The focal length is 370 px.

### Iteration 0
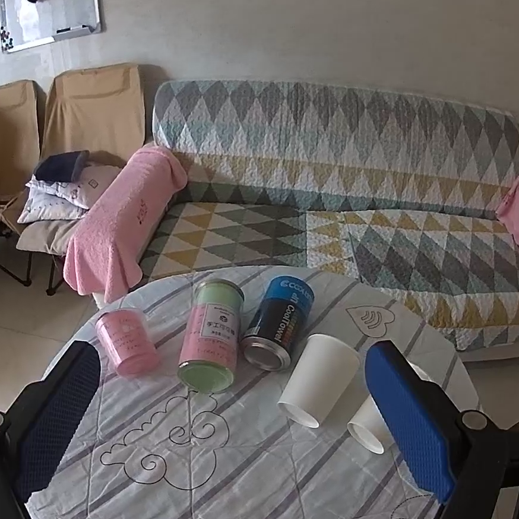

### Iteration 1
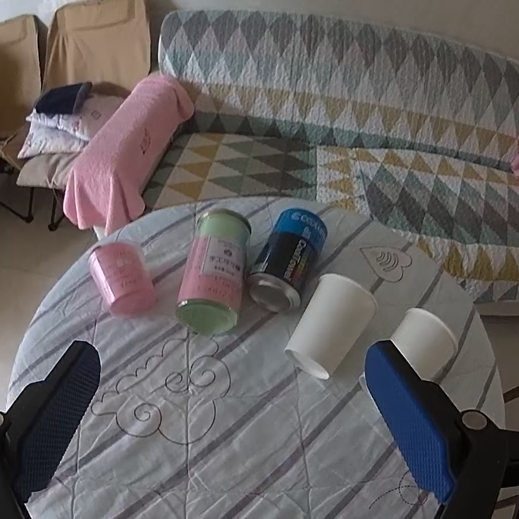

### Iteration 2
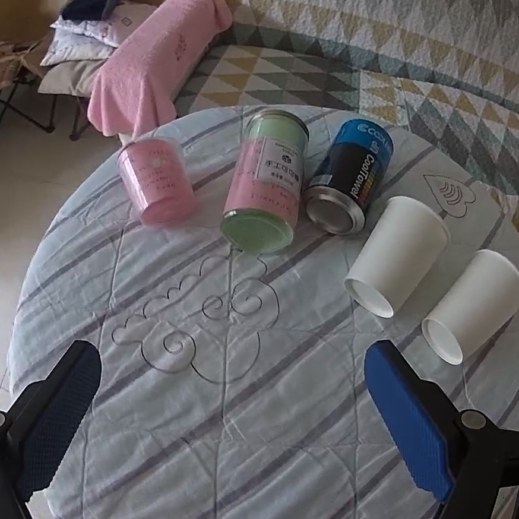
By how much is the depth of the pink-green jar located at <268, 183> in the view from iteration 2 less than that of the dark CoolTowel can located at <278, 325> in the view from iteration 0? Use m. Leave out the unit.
0.112
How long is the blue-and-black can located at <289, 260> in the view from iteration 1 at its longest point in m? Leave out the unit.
0.124
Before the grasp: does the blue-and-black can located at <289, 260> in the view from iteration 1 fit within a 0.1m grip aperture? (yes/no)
yes
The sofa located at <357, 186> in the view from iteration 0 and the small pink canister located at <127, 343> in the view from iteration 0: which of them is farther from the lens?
sofa
